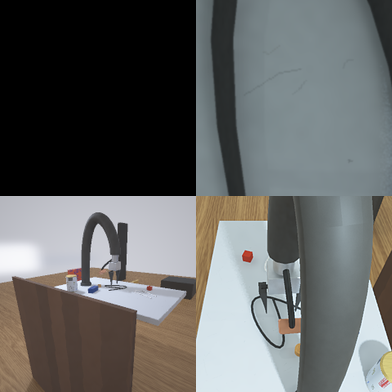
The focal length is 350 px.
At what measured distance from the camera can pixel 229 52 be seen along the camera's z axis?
10.1cm

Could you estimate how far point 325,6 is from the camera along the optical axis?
0.360 feet

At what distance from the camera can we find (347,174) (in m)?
0.146

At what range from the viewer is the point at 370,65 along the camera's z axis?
12.4cm

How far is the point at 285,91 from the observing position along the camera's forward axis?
0.120 m

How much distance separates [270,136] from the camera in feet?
0.417

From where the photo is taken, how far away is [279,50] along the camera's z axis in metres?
0.112

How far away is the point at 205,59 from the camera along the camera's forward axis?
0.349 ft

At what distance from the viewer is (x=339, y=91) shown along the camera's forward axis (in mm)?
126
